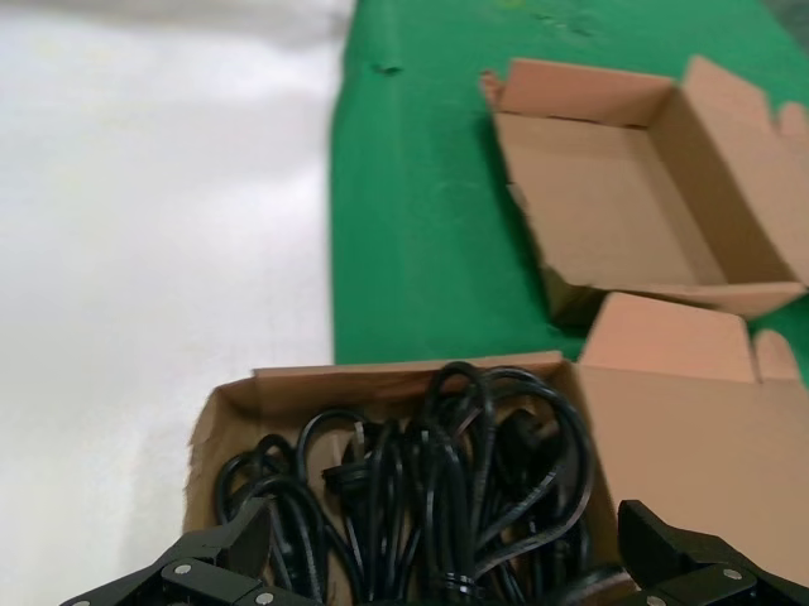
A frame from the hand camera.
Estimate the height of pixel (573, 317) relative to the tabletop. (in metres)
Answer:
0.016
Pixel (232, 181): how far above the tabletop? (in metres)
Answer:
0.000
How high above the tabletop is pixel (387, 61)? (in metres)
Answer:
0.021
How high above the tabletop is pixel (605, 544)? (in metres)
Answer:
0.040
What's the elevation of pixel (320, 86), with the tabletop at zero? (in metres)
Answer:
0.000
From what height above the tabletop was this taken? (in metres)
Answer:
0.299
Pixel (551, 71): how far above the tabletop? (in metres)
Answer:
0.049
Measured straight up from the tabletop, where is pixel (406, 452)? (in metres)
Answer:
0.044
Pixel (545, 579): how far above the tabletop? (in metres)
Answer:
0.032
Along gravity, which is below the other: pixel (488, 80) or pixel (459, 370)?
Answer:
pixel (488, 80)
